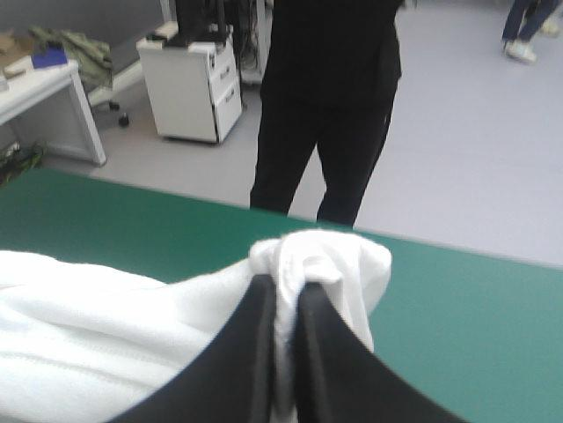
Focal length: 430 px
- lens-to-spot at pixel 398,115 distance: 2.86 m
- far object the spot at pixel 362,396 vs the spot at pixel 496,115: The spot at pixel 496,115
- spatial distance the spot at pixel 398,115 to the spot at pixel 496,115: 0.64 m
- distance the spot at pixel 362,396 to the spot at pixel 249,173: 2.41 m
